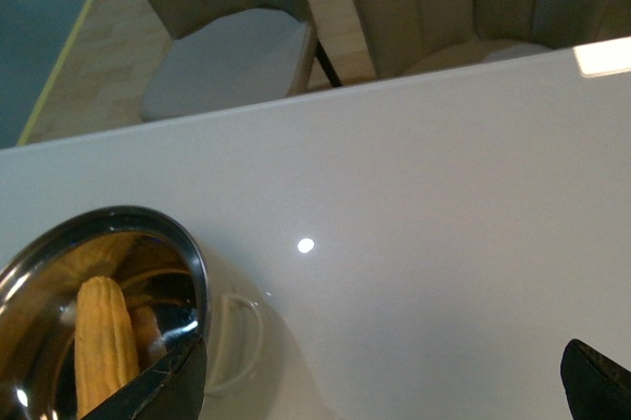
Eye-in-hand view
Tell the distance of the fingers tips to the pot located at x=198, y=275. No need to be exact. Reply in plain English.
The pot sits 25 cm from the gripper's fingertips.
Tell the distance of the fingers tips to the corn. No need to be exact. Reply in plain English.
The corn sits 35 cm from the gripper's fingertips.
